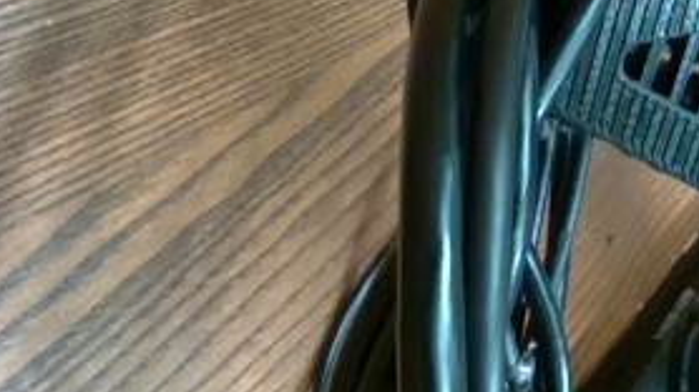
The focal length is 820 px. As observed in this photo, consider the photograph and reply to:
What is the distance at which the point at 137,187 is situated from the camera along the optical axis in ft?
0.793

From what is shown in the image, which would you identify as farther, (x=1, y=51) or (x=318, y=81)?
(x=318, y=81)

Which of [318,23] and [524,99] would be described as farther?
[318,23]

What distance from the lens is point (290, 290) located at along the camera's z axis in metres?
0.280

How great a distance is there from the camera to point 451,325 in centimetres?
7.4

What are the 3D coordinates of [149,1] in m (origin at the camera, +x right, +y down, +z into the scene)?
(-0.056, -0.056, 0.240)

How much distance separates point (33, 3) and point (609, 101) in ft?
0.541

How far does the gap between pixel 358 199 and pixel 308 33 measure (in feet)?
0.202

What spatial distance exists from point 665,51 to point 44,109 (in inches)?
6.66

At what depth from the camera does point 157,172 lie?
0.245m

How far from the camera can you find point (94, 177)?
233 mm

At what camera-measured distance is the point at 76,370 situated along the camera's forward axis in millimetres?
235

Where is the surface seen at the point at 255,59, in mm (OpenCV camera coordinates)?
(-29, -44, 264)

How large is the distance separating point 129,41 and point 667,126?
0.555 ft

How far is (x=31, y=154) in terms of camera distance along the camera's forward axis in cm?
22.2

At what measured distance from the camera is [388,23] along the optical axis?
11.87 inches

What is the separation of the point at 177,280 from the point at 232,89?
0.060m

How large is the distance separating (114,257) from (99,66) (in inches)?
2.07

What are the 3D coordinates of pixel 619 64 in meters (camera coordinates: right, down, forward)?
(0.036, -0.018, 0.104)

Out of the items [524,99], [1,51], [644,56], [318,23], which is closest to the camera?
[524,99]

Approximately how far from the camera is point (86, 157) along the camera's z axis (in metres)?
0.232

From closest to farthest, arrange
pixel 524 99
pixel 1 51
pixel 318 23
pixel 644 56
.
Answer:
pixel 524 99
pixel 644 56
pixel 1 51
pixel 318 23
